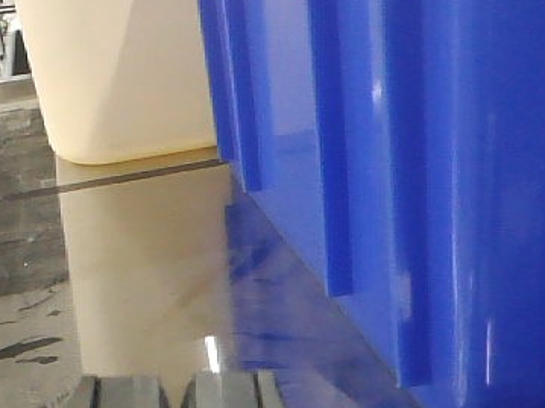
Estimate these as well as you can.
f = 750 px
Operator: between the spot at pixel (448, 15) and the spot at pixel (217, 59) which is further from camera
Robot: The spot at pixel (217, 59) is more distant.
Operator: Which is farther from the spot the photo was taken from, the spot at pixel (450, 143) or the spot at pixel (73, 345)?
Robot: It would be the spot at pixel (73, 345).
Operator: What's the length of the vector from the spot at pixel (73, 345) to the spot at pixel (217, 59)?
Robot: Straight line: 20.9 cm.
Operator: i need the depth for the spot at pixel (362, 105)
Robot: I'd estimate 24.8 cm.
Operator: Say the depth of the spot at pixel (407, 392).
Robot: About 27.4 cm from the camera.
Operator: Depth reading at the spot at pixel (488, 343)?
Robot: Depth: 22.3 cm.
